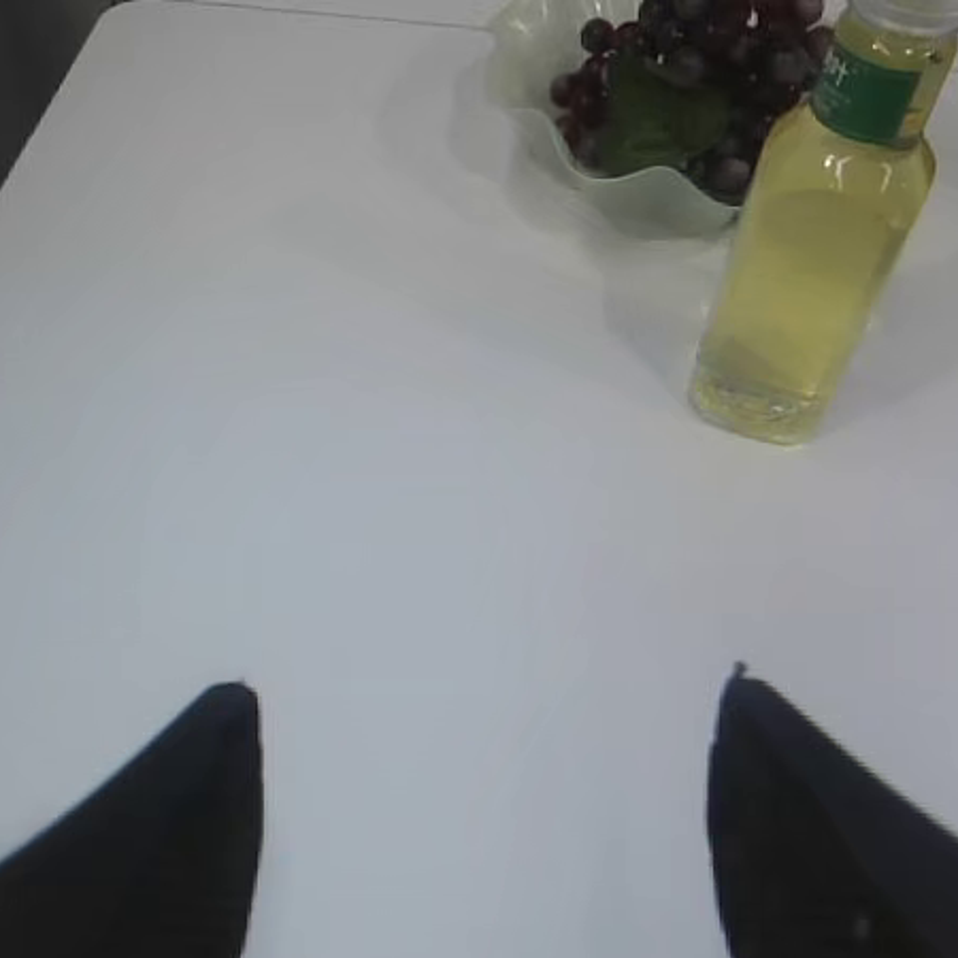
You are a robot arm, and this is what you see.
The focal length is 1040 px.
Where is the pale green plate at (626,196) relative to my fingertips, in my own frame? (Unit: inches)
right: 3.0 in, up: 0.6 in, forward: 17.4 in
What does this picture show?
A white table seen from above a dark two-fingered gripper, with a bottle of yellow liquid and a wavy-edged bowl of dark grapes at the far side.
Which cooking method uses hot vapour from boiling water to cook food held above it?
Steaming
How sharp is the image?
It is rather soft and slightly blurry.
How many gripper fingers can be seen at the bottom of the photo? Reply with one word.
Two
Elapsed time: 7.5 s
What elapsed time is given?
The elapsed time is 7.5 s.
